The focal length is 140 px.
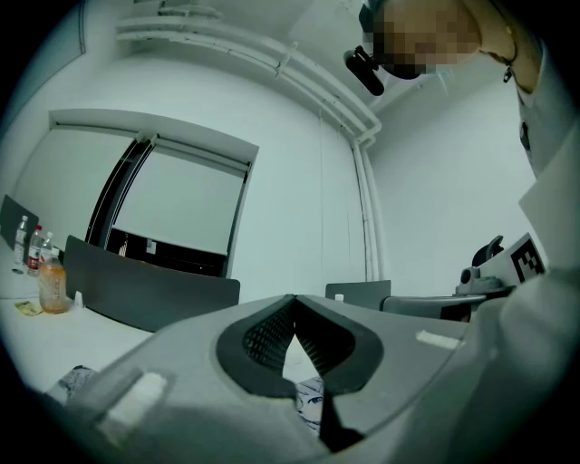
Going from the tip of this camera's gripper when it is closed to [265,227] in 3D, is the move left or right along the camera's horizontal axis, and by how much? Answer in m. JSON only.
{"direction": "left", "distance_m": 0.145}

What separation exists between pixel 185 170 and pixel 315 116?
1448 mm

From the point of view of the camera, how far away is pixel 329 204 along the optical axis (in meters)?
1.009

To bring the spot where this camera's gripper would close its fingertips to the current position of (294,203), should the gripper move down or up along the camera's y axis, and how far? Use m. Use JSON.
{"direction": "up", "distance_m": 0.209}

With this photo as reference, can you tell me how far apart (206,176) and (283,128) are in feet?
2.271

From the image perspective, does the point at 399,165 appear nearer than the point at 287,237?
No

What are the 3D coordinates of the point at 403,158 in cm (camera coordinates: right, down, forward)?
(126.8, -80.6, 119.7)

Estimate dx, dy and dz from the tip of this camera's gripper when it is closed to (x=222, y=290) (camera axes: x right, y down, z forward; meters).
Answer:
(-0.262, 0.172, 0.334)

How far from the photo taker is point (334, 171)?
45.98 inches

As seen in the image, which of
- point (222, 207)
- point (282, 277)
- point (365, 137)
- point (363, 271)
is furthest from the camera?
point (365, 137)

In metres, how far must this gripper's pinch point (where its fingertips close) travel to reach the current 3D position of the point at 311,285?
0.719

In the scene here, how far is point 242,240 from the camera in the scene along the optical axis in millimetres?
604

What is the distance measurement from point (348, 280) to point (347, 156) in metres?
1.330

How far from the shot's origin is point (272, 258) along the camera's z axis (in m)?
0.671

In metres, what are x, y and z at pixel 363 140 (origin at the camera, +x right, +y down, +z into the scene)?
(0.987, -1.214, 1.569)

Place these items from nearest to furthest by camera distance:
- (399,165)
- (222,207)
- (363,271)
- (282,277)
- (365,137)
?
(282,277) → (222,207) → (363,271) → (399,165) → (365,137)

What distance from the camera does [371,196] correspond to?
1366 mm

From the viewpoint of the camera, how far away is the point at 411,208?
3.510ft

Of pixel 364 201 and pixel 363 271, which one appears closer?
pixel 363 271

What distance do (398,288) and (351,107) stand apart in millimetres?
2393

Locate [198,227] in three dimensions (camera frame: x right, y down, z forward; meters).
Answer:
(-0.518, -0.010, 0.676)

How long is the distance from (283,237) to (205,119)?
875 millimetres

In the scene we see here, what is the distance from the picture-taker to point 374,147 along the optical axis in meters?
1.559

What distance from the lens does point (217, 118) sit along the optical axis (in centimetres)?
66.2

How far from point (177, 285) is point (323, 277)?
2.499 ft

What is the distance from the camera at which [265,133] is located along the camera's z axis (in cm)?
83.5

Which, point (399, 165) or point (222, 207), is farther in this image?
point (399, 165)
